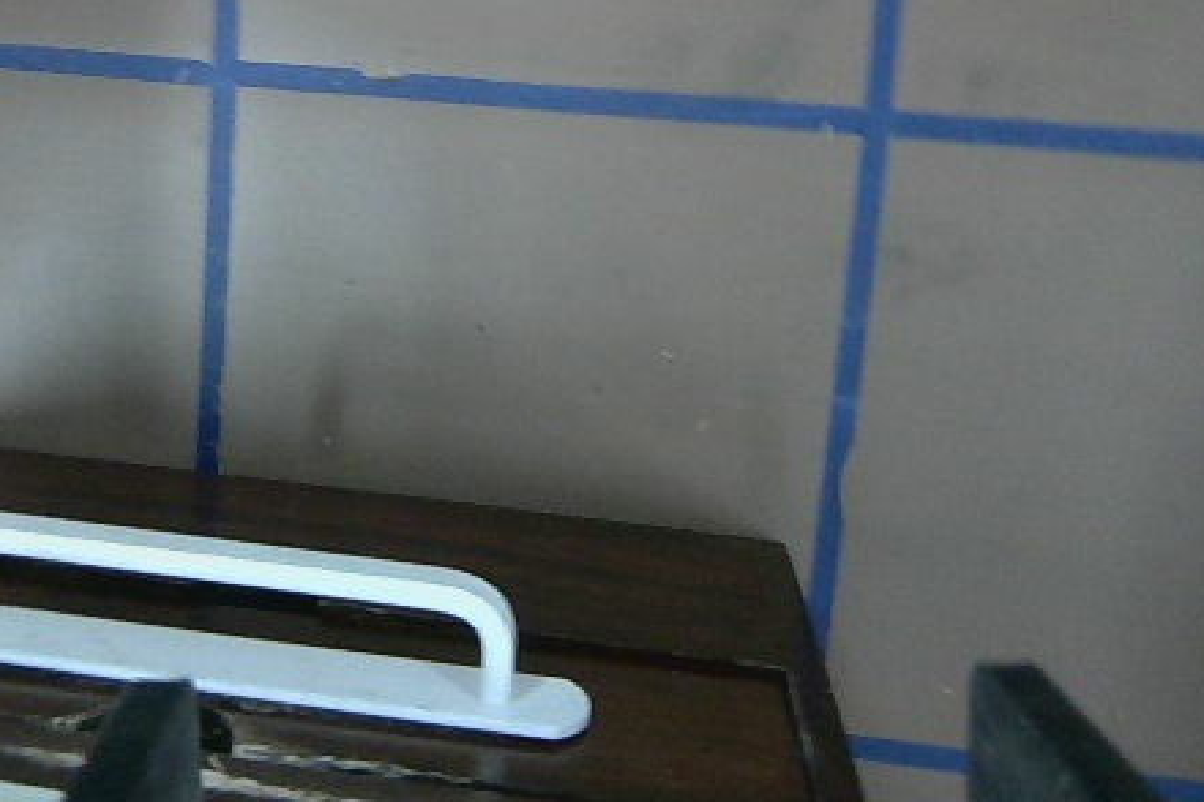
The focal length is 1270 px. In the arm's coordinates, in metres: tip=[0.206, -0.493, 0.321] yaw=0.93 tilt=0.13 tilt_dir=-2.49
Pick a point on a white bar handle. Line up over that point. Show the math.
White bar handle: pixel (132, 549)
Spot straight below the gripper: (623, 332)
Gap right in the picture ~ -0.126 m
Gap up in the picture ~ -0.034 m
Picture right, in the arm's axes = (cos(yaw), sin(yaw)) = (cos(0.93), sin(0.93)) = (0.598, 0.802)
Picture up, in the arm's axes = (-sin(yaw), cos(yaw)) = (-0.802, 0.598)
Move = gap right * picture right + gap up * picture up = -0.126 * (0.598, 0.802) + (-0.034) * (-0.802, 0.598) = (-0.048, -0.121) m
Goal = tip + move = (0.206, -0.493) + (-0.048, -0.121) = (0.158, -0.614) m
Distance to move = sqrt((-0.048)**2 + (-0.121)**2) = 0.130 m
Lined up before moving (within 0.02 m)? 0.130 >= 0.02, so no
